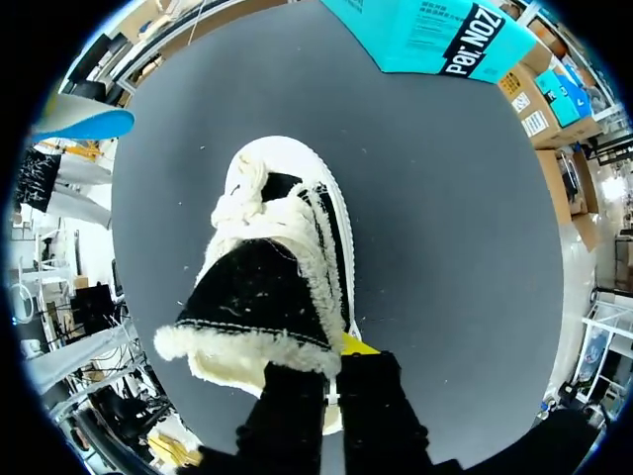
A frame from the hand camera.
What's the distance from my viewpoint to the surface at [410, 282] in millimeters? Answer: 183 millimeters
the camera and the surface at [341, 144] less than 80 millimeters apart? Answer: no
What distance separates the surface at [472, 158] from the camera in millimeters? Answer: 179 millimeters
For this image, determine the depth of the surface at [158, 301]. Measure in millimeters. Answer: 194 millimeters
Judge whether the surface at [224, 403] lies more than 440 millimeters away from the camera. Answer: no
